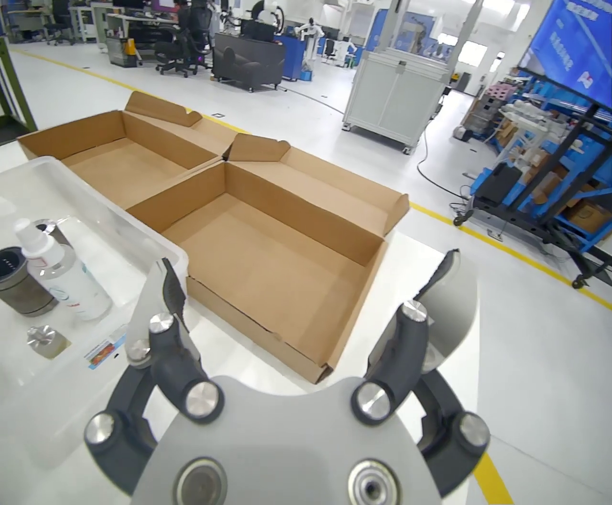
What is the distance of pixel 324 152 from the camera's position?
6.751ft

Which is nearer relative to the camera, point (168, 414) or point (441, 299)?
point (441, 299)

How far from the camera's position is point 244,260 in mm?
357

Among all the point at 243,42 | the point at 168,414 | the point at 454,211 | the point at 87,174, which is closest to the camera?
the point at 168,414

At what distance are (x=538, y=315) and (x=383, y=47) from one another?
2457 millimetres

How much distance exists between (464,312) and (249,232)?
35.6cm

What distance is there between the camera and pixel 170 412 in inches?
8.41

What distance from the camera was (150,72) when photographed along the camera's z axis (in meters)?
2.936

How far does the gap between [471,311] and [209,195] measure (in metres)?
0.430

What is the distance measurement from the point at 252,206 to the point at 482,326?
1241 mm

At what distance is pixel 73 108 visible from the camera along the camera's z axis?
73.28 inches

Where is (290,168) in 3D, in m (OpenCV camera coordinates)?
(-0.022, -0.190, 0.573)

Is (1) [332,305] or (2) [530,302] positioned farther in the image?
(2) [530,302]

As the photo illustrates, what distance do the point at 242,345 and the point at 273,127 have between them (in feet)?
7.753

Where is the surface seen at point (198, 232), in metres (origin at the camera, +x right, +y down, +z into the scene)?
(-0.168, -0.018, 0.380)

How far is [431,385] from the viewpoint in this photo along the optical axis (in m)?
0.080

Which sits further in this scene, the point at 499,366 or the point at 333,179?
the point at 499,366

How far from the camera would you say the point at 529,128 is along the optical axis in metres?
1.389

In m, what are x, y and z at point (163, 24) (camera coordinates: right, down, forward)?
(-1.932, -3.130, 2.992)

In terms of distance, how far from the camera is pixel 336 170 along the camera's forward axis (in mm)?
571

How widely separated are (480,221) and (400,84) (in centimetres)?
141.0

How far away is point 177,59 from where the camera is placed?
322.1 cm

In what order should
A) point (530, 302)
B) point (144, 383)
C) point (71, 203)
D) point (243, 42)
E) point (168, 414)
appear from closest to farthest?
point (144, 383) < point (168, 414) < point (71, 203) < point (530, 302) < point (243, 42)
